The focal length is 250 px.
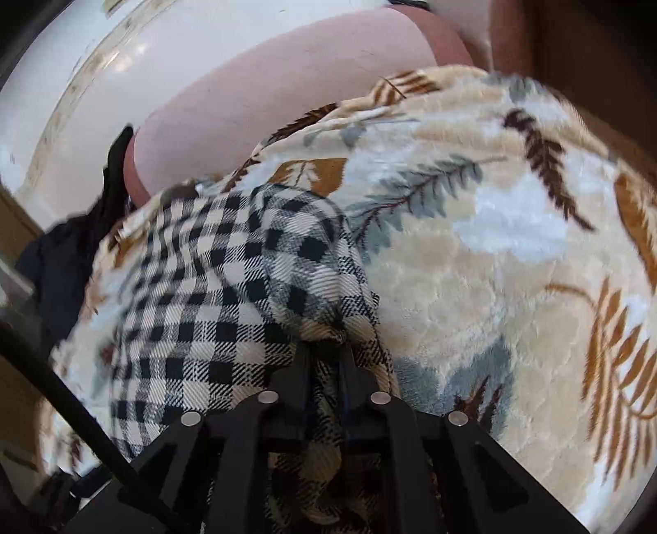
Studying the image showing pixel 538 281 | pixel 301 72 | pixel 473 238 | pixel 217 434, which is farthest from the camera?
pixel 301 72

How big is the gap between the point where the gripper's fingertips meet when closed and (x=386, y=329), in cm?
4.5

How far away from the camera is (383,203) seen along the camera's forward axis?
0.207 metres

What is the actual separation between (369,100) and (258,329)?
393 millimetres

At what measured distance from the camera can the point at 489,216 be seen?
0.530ft

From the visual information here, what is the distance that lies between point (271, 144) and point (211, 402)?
1.378 feet

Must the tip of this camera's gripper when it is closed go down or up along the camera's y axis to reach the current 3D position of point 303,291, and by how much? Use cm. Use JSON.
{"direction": "up", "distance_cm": 3.2}

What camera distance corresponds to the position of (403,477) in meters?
0.045

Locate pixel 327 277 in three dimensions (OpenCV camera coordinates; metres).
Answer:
(0.001, -0.002, 0.113)

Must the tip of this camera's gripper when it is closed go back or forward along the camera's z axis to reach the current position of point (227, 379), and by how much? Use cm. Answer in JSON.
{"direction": "back", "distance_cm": 3.1}

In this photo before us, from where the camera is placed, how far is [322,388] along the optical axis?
10.0 cm

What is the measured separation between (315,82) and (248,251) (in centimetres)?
39.4

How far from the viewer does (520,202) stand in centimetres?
15.9

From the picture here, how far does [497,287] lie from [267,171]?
328mm

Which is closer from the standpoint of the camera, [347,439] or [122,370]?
[347,439]

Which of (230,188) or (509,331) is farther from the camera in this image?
(230,188)

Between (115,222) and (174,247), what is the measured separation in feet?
1.654

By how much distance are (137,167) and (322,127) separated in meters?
0.436

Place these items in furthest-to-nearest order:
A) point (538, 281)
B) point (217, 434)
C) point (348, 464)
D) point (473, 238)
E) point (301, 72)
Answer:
1. point (301, 72)
2. point (473, 238)
3. point (538, 281)
4. point (348, 464)
5. point (217, 434)

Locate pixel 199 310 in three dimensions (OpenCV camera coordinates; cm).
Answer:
(-7.0, 1.6, 12.9)

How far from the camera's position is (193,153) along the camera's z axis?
1.366ft

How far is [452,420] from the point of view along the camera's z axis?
6.4 centimetres

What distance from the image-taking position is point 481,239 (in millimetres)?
154

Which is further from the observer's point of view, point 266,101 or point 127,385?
point 266,101

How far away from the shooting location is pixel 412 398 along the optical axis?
0.126 m

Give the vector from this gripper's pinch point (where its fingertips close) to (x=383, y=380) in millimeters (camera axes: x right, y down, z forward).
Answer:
(24, 6, -26)

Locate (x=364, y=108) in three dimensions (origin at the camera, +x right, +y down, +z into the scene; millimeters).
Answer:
(63, -275, 333)
